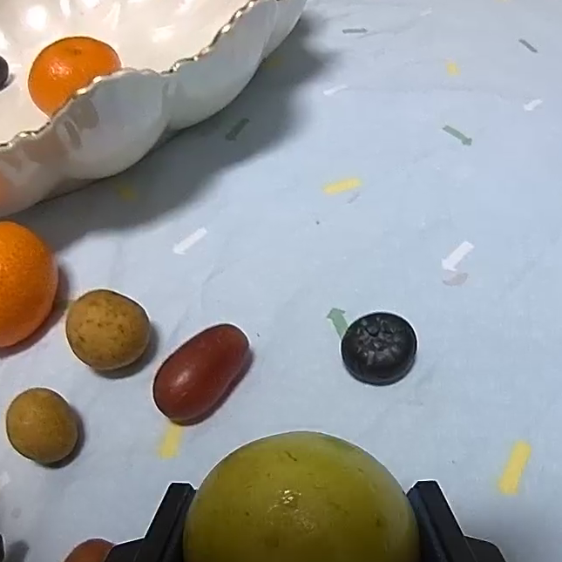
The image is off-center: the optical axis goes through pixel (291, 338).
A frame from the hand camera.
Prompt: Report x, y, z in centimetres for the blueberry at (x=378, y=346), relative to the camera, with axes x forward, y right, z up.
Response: 14.9, 2.2, 0.3

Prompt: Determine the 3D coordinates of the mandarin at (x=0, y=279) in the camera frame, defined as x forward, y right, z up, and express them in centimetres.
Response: 15.7, -9.9, 2.6

